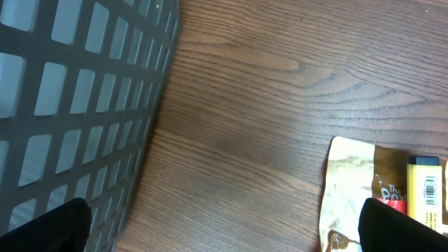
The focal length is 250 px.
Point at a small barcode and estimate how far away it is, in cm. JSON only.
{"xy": [430, 182], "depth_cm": 22.1}
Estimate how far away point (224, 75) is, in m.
0.290
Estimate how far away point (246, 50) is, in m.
0.284
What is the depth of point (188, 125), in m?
0.302
